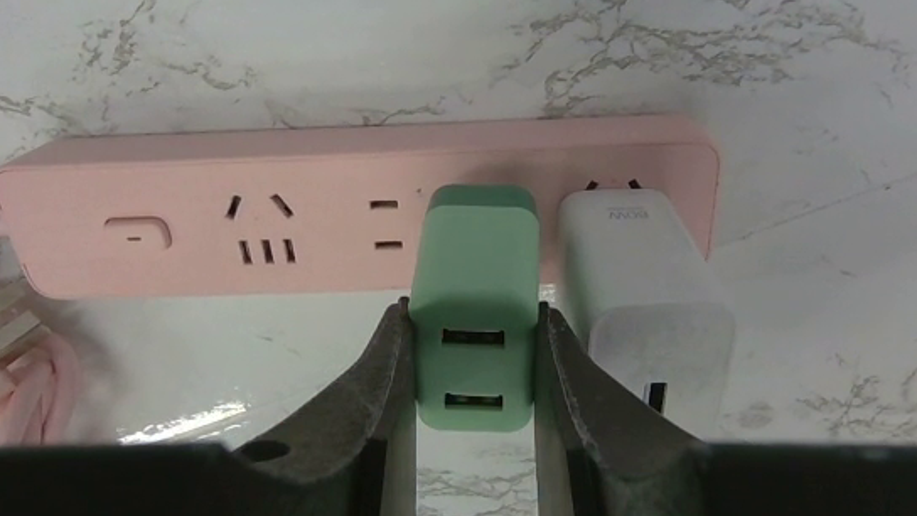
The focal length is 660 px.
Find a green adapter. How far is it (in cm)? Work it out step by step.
Position in the image: (479, 253)
Edges: (468, 428), (479, 186)
Apparent size = √((479 - 468)² + (428 - 186)²) = 242 px
Physical size ≈ 5.6 cm
Depth = focal length × physical size / apparent size = 660 × 5.6 / 242 = 15.3 cm
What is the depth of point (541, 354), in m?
0.122
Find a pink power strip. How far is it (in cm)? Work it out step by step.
Position in the image: (311, 208)
Edges: (354, 128), (361, 288)
Apparent size = √((361 - 354)² + (288 - 128)²) = 160 px
Physical size ≈ 4.7 cm
Depth = focal length × physical size / apparent size = 660 × 4.7 / 160 = 19.4 cm
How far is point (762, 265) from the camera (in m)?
0.224
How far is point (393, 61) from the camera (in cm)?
19.2
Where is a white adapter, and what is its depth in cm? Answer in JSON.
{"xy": [651, 317], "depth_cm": 13.5}
